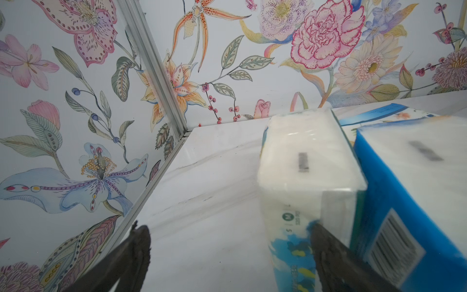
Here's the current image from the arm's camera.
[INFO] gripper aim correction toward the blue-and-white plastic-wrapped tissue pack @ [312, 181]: right 0.038m and up 0.037m
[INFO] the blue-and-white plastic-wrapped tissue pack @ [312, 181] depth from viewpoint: 0.078m
